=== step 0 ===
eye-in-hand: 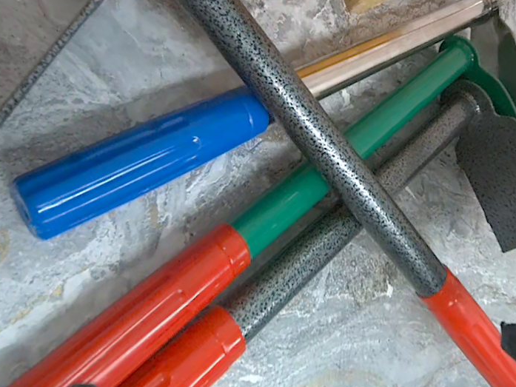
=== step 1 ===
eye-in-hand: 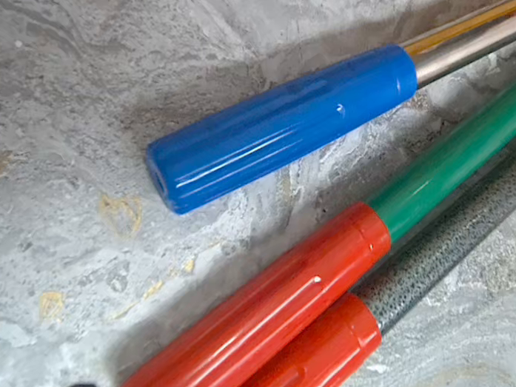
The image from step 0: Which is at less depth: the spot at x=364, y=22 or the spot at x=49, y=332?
The spot at x=49, y=332.
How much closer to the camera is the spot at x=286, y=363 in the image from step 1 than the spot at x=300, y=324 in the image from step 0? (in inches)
3.8 inches.
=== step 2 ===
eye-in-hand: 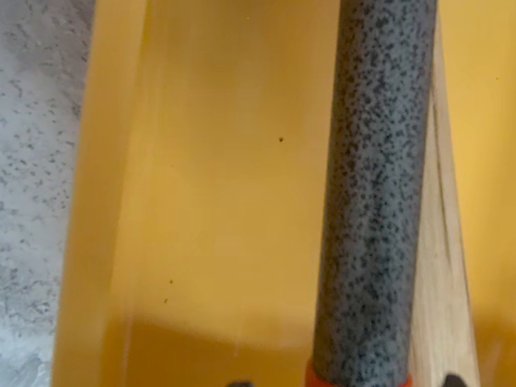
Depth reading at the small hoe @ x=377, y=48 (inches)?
3.8 inches.
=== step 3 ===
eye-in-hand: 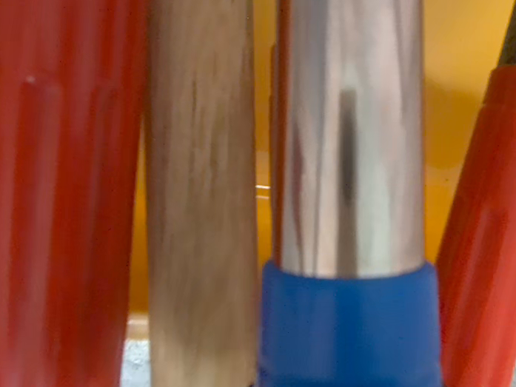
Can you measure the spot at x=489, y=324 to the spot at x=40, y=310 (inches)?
3.8 inches.
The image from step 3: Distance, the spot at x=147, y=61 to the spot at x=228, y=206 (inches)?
1.3 inches.
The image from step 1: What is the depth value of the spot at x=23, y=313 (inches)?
7.1 inches.
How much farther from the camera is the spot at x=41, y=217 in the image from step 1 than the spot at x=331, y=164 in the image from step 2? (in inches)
2.9 inches.
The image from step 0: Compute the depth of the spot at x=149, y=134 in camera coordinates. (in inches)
8.8 inches.
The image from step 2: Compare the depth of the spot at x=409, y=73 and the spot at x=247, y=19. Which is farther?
The spot at x=247, y=19.
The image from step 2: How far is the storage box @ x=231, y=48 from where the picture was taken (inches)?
6.5 inches.
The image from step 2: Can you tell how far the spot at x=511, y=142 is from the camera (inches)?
9.0 inches.
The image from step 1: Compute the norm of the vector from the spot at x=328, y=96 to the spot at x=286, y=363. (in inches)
3.8 inches.
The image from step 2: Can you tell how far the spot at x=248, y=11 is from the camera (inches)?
6.4 inches.
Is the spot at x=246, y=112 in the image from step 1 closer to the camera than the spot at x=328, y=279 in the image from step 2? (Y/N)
N.
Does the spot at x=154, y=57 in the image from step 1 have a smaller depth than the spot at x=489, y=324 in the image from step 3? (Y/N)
N.
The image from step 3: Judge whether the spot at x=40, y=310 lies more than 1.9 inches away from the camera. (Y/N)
Y.
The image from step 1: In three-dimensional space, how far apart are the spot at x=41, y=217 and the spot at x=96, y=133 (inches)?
1.2 inches.
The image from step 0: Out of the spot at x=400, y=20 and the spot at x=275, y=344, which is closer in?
The spot at x=275, y=344.
